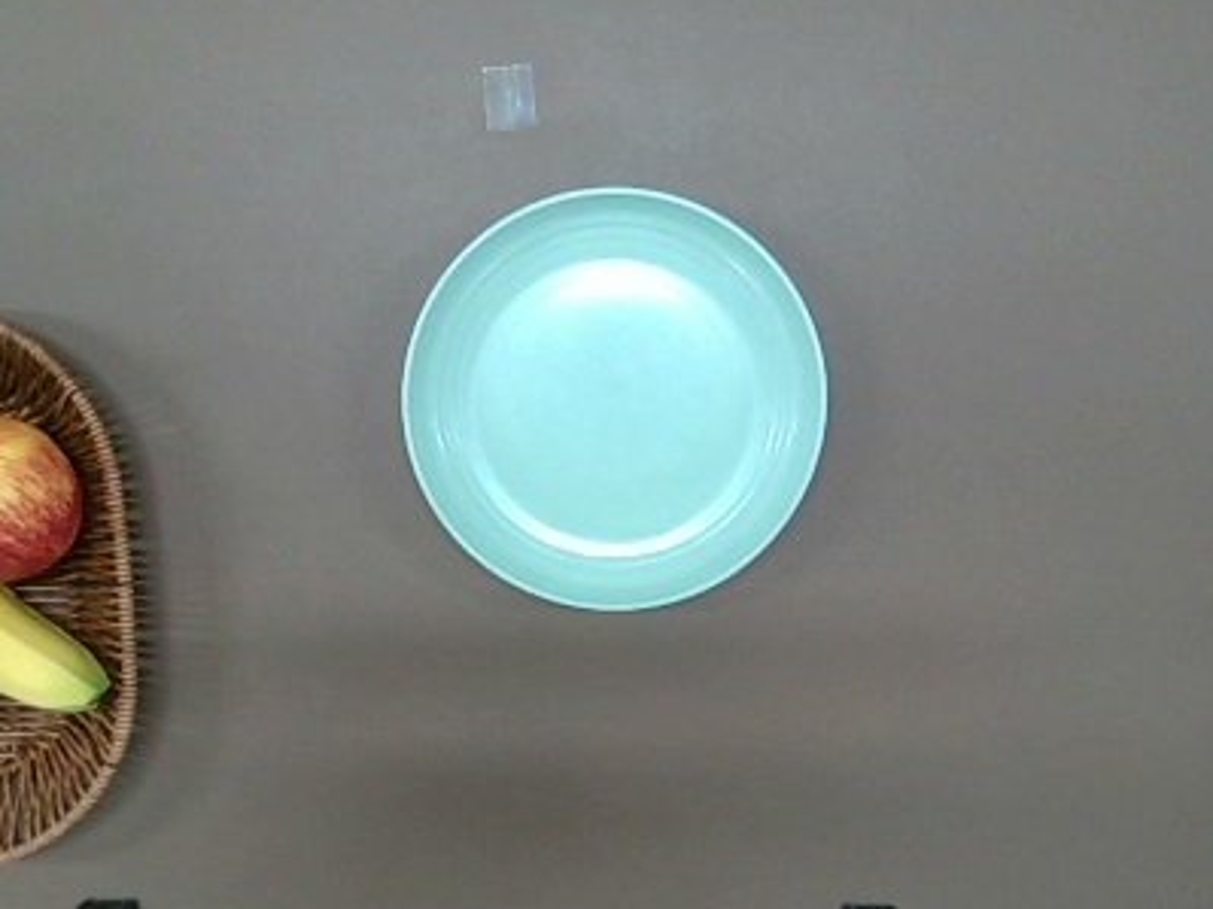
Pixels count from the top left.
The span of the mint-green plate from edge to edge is 0.20 m.
